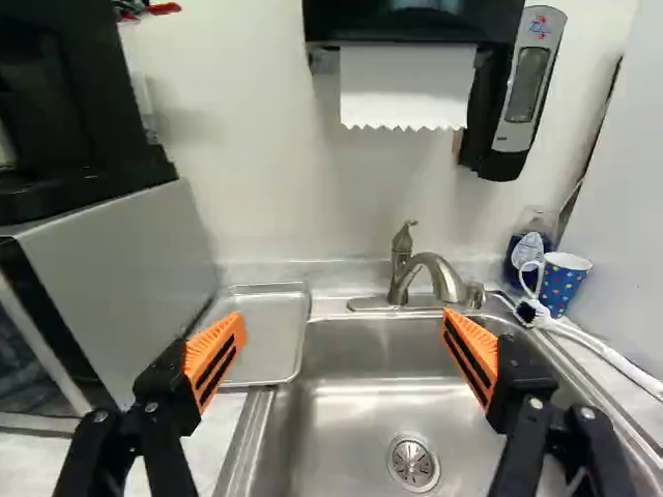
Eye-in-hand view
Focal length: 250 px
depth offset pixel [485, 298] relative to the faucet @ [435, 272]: 25.1 cm
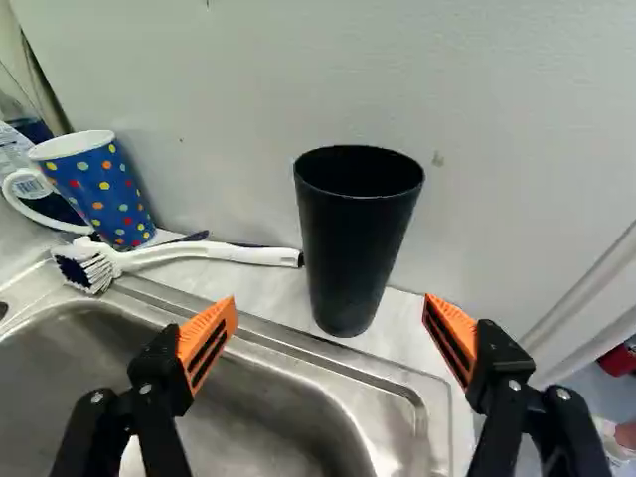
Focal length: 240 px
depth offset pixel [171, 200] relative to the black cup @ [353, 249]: 18.5 cm
